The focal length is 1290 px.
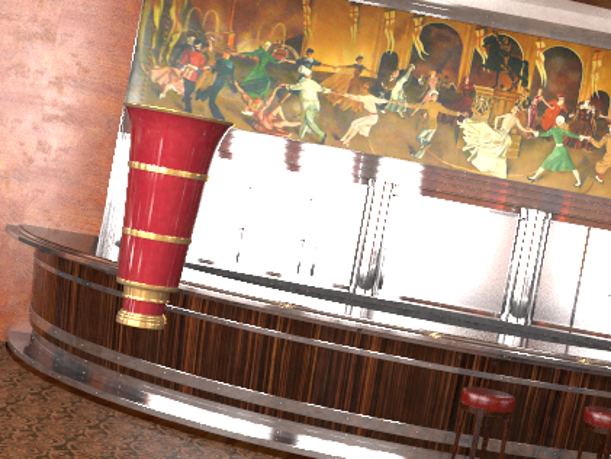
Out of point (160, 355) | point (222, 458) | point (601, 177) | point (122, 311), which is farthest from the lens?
point (601, 177)

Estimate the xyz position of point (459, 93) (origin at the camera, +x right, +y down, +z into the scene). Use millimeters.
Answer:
(1388, -1227, 11555)

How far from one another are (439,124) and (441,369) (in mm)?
3485

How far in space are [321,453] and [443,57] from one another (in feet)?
14.2

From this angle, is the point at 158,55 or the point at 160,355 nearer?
the point at 160,355

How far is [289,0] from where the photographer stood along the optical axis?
38.5ft

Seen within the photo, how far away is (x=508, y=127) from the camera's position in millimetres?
11513

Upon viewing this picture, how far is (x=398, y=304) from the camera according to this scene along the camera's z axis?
11396mm

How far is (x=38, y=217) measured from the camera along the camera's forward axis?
1176 centimetres

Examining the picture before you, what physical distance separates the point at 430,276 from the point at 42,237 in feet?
11.4

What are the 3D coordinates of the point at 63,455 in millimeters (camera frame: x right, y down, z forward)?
(-1430, 1347, 7924)

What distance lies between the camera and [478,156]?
11.5 m

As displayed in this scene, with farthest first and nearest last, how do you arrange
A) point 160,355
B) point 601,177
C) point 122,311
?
point 601,177 > point 160,355 > point 122,311

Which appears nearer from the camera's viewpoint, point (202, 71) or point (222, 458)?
point (222, 458)

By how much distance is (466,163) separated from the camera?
1156 cm

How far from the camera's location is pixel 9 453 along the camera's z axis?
305 inches

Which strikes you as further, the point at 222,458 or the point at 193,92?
the point at 193,92

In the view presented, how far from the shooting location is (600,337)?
37.1ft

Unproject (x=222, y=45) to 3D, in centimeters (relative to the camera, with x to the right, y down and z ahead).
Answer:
(-73, -166, 1180)

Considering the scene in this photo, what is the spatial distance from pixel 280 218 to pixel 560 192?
258cm

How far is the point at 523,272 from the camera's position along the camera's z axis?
11522 mm

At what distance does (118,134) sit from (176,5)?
1.28m

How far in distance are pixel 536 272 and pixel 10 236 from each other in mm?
4536
